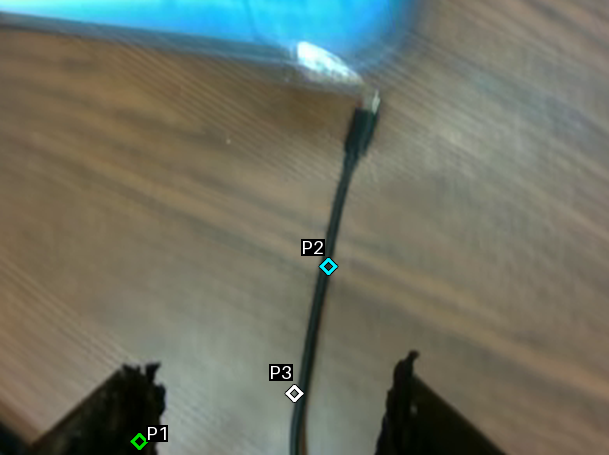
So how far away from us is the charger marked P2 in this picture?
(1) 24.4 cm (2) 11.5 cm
1
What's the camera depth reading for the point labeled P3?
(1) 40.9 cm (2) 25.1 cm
2
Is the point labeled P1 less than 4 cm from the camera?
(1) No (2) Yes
1
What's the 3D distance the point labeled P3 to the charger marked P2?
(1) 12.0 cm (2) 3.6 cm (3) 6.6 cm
3
